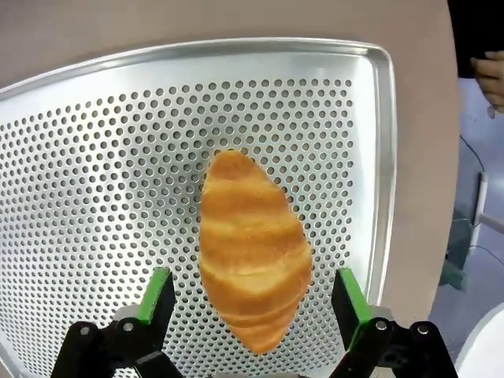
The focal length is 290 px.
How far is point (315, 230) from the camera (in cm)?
19.8
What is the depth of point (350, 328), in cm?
10.1
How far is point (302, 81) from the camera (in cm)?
17.2
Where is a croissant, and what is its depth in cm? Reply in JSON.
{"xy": [252, 248], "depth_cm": 14.7}
